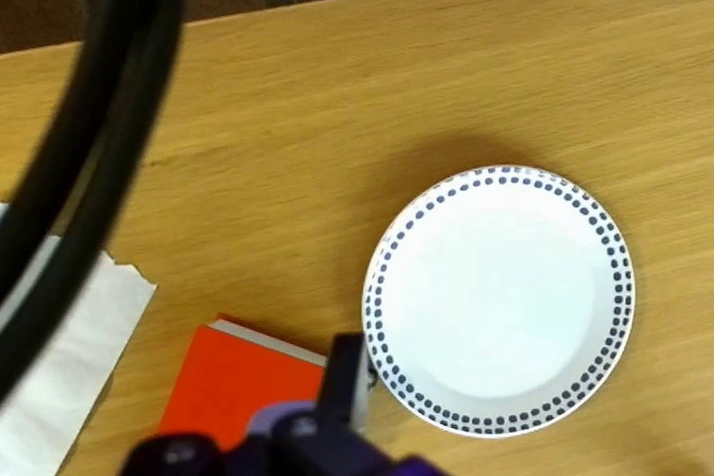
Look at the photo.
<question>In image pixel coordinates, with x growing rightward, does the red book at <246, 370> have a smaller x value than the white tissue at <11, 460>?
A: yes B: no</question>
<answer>B: no</answer>
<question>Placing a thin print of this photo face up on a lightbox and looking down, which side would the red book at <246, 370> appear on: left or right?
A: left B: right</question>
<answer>A: left</answer>
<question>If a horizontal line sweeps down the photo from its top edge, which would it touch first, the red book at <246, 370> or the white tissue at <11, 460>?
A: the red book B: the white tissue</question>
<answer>A: the red book</answer>
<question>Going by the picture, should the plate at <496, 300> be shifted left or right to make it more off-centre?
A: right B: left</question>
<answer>A: right</answer>
